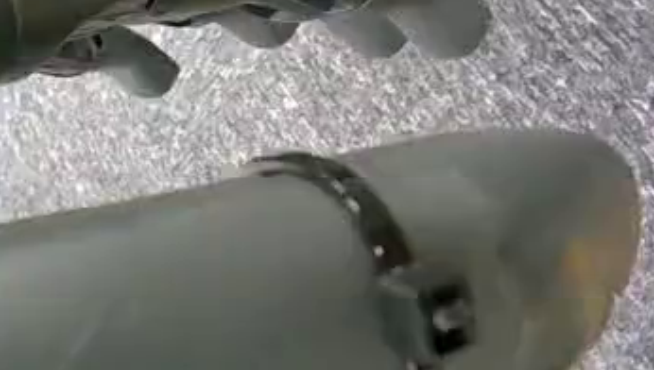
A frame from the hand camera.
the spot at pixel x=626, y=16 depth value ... 62 centimeters
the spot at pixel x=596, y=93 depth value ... 63 centimeters
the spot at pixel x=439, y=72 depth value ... 72 centimeters
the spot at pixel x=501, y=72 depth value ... 68 centimeters
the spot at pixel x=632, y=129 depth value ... 61 centimeters
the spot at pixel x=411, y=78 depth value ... 74 centimeters
